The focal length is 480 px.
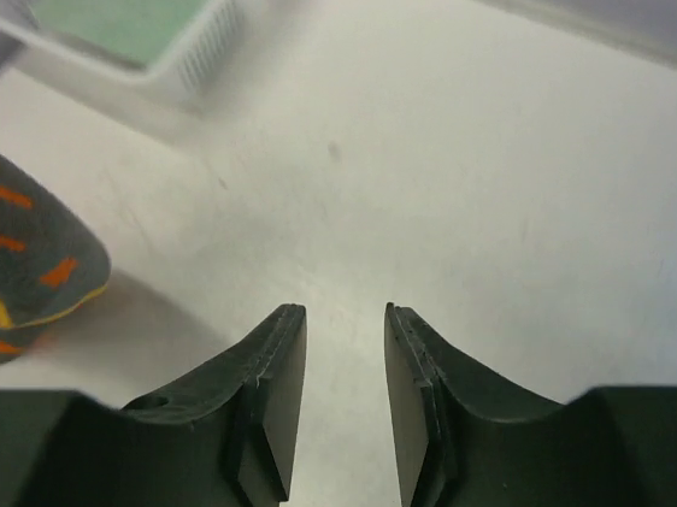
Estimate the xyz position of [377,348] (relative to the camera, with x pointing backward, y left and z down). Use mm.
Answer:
(-460, -38, 92)

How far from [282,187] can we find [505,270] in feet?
0.846

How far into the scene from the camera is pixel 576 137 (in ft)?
1.670

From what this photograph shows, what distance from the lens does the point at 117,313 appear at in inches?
20.32

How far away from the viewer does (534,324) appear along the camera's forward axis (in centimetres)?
44.5

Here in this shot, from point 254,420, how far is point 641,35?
0.635 meters

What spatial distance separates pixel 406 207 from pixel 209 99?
297 millimetres

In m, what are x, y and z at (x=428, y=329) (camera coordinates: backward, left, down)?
(-0.112, -0.021, 0.018)

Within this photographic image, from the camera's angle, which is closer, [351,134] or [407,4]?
[351,134]

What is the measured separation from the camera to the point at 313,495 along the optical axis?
0.422 metres

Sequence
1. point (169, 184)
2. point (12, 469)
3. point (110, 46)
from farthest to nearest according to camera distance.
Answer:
point (110, 46)
point (169, 184)
point (12, 469)

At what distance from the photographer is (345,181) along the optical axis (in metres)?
0.533

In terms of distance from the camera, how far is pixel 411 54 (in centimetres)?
58.4

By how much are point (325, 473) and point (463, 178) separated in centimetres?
32.7

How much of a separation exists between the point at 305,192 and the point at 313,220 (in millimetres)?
38

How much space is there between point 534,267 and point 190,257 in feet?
1.189

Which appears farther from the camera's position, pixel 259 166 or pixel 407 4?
pixel 407 4

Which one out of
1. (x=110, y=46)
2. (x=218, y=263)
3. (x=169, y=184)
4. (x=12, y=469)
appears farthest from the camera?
(x=110, y=46)

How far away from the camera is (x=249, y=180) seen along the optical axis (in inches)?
21.75

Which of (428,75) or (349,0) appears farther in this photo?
(349,0)

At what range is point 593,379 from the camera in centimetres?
42.0

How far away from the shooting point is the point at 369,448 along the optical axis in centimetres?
42.9

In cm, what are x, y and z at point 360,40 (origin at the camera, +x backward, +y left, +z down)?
(-60.4, -2.9, -27.4)
